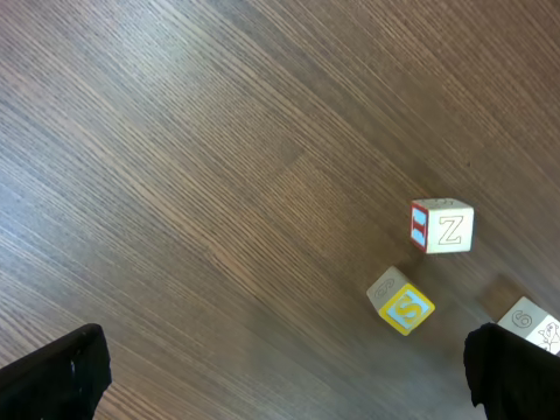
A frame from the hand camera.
(1) In this gripper-camera shot, is the pale wooden cube at (x=527, y=320) positioned more than 60cm from the fingertips, measured point to point? (Y/N)
Solution: N.
(2) The yellow cube at (x=403, y=305) stays where it is. Does the pale wooden cube at (x=527, y=320) need to be moved left or right to reach it?
Solution: Left.
(3) Along the gripper's pointing axis, does a displacement of 10cm bring the fingertips beyond the plane level with the yellow cube at (x=403, y=305)? (Y/N)
Solution: N.
